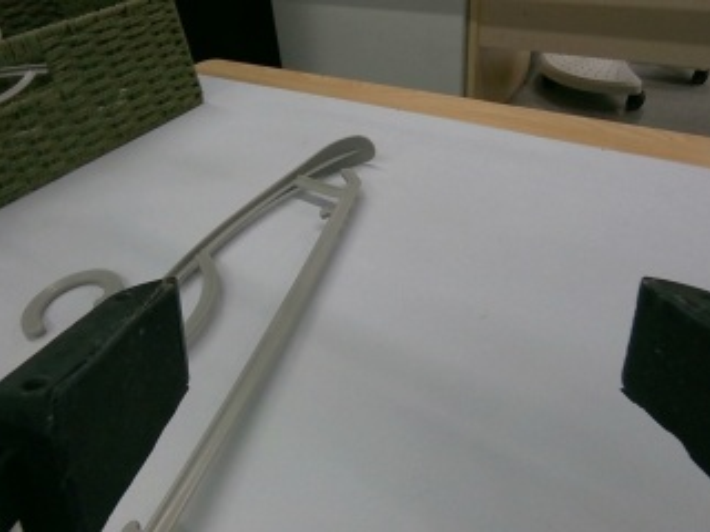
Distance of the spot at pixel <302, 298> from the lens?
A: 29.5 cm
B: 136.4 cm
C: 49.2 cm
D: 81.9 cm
A
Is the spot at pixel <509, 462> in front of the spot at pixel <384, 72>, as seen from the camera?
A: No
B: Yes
B
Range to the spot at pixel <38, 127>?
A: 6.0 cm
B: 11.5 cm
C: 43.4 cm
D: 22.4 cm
C
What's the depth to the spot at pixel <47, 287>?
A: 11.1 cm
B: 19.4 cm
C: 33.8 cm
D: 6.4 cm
C
